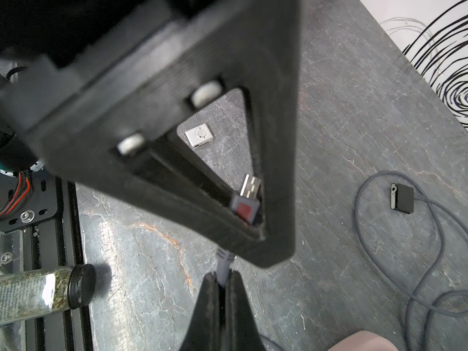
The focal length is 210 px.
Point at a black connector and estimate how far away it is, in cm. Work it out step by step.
Position in the image: (402, 192)
Opposite edges: (401, 212), (402, 184)
Apparent size = sqrt((402 - 401)^2 + (212 - 184)^2) = 28 px
Physical size: about 4.2 cm
Distance from the camera = focal length * physical size / apparent size = 210 * 4.2 / 28 = 31.5 cm
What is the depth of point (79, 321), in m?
0.249
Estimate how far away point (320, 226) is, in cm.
31.6
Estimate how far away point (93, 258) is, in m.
0.274
